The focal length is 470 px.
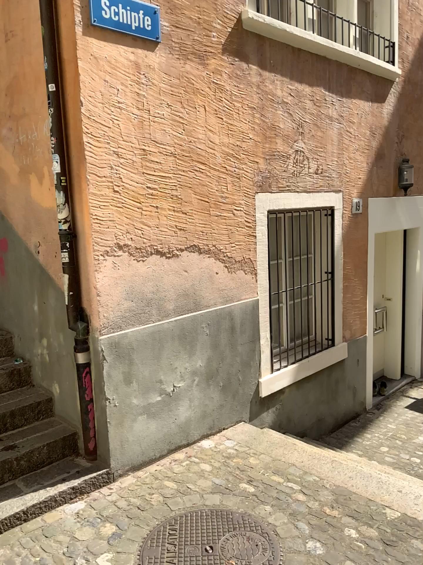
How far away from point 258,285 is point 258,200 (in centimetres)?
69

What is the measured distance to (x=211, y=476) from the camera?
3.03 metres

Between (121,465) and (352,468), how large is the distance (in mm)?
1505

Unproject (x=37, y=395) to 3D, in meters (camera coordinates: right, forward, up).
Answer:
(-1.23, 3.28, -0.80)

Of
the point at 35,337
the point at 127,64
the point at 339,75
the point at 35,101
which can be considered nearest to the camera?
the point at 127,64

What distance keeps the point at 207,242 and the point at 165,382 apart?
3.47 ft

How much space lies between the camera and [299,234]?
4.77m

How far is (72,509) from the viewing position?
2.72 meters

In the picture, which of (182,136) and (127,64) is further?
(182,136)

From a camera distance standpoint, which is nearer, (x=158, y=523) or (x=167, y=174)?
(x=158, y=523)

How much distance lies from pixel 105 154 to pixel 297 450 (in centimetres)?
237

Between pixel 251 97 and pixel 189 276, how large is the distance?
1520mm

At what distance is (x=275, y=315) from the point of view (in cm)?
461

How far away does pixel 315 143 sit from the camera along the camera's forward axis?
14.5ft

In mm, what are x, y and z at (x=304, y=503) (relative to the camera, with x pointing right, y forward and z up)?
(534, 2730, -1293)

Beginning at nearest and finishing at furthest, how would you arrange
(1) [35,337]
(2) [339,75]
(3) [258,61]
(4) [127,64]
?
(4) [127,64] → (1) [35,337] → (3) [258,61] → (2) [339,75]

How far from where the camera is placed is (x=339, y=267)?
488 cm

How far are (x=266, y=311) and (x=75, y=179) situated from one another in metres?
2.04

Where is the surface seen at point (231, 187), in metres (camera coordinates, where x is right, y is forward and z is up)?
(0.15, 3.64, 0.72)

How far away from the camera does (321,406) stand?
4.84 meters

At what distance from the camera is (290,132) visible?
4.12 metres

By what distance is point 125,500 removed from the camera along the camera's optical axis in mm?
2781

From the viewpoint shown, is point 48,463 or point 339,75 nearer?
point 48,463
